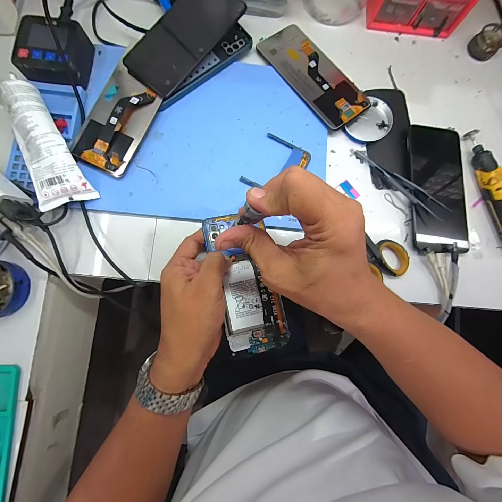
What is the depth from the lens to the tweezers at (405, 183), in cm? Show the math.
Opposite edges: (352, 152), (441, 218)
Real span across the line of sight: about 14.2 cm
Span in pixels = sqrt((441 - 352)^2 + (218 - 152)^2) = 111 px
Focal length: about 250 px
Distance = focal length * real span / span in pixels = 250 * 14.2 / 111 = 32.0 cm
